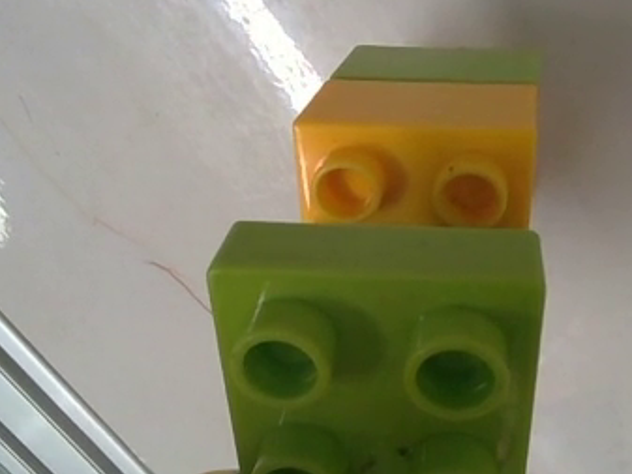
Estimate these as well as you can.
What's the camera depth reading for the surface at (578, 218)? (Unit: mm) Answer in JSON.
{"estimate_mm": 173}
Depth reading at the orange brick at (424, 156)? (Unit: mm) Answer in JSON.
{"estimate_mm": 94}
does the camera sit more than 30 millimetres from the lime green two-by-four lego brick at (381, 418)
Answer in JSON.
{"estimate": true}
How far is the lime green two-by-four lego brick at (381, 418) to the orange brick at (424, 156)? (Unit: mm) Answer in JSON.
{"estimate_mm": 35}
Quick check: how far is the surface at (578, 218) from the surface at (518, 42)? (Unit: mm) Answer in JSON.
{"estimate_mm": 45}
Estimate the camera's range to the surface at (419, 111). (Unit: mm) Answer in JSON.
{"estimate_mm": 97}
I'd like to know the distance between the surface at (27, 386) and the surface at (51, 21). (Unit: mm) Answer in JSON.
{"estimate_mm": 135}
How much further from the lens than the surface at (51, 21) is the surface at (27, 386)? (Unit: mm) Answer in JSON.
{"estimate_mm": 75}
